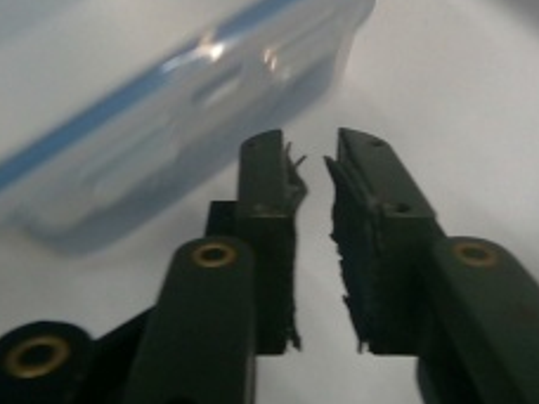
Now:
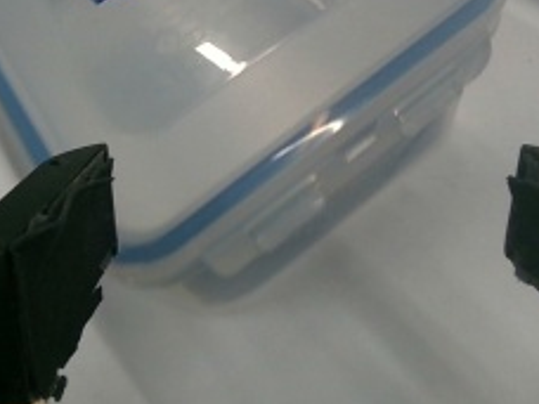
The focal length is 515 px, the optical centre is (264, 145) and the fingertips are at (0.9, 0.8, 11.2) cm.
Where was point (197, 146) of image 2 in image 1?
[33, 75]
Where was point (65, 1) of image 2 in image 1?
out of view
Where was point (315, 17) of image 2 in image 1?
out of view
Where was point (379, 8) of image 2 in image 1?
out of view
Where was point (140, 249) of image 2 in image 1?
out of view
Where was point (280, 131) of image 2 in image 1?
[131, 64]
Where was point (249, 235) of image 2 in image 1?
[85, 181]
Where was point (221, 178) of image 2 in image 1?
[58, 113]
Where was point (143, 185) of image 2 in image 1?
out of view
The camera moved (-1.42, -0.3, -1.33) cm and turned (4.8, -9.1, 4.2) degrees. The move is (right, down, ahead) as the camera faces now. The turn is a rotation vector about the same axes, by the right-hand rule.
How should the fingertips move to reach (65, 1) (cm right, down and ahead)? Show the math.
Match in image 1: out of view, so can't triangulate
Depth ≈ 14.7 cm
Right of the camera = (x − centre x) × depth / focal length = (65 − 264) × 14.7 / 515 = -5.7 cm
Down from the camera = (y − centre y) × depth / focal length = (1 − 145) × 14.7 / 515 = -4.1 cm
Offset = (right, down, depth) − fingertips = (-5.7, -4.1, 14.7) − (0.9, 0.8, 11.2) = (-6.6, -4.9, 3.5) cm
Between the fingers? no
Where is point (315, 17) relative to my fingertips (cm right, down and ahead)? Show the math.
Match in image 1: out of view, so can't triangulate
Depth ≈ 12.9 cm
Right of the camera = (x − centre x) × depth / focal length = (315 − 264) × 12.9 / 515 = 1.3 cm
Down from the camera = (y − centre y) × depth / focal length = (17 − 145) × 12.9 / 515 = -3.2 cm
Offset = (right, down, depth) − fingertips = (1.3, -3.2, 12.9) − (0.9, 0.8, 11.2) = (0.4, -4.0, 1.7) cm
Between the fingers? no
